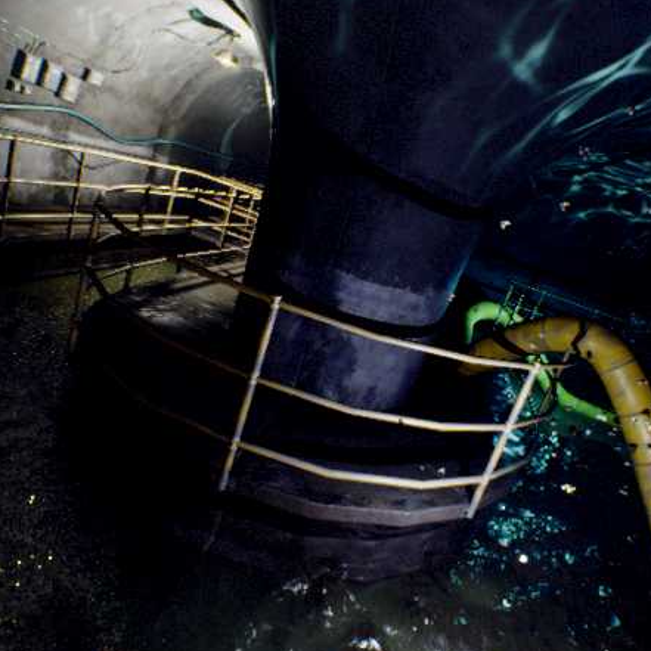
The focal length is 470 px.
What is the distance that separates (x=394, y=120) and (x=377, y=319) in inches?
66.2

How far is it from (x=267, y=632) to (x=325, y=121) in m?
3.69

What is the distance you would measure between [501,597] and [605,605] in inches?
41.4

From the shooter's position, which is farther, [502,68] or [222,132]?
[222,132]

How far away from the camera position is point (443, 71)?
10.5 feet

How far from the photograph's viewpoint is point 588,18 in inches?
111

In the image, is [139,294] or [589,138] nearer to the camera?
[589,138]

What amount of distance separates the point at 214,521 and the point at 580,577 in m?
3.46

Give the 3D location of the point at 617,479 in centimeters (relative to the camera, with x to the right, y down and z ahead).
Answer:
(447, 234, 680)

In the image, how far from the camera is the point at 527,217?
434 inches

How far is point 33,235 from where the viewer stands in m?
6.85

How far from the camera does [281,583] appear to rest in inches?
134

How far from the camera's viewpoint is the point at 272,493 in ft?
10.4

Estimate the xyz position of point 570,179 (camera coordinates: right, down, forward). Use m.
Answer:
(5.36, -3.19, 9.70)

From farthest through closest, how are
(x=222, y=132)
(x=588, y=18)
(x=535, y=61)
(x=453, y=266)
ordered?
1. (x=222, y=132)
2. (x=453, y=266)
3. (x=535, y=61)
4. (x=588, y=18)

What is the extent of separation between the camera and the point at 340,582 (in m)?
3.51

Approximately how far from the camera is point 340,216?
3.97 m

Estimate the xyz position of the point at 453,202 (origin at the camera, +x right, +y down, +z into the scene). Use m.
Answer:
(1.13, -1.07, 3.99)

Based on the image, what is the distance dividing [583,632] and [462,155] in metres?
4.00

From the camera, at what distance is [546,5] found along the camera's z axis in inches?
109

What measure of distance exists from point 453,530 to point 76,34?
8.69 metres

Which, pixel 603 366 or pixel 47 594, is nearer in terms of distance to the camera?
pixel 47 594

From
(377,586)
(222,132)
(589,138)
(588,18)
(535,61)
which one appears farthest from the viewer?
(222,132)
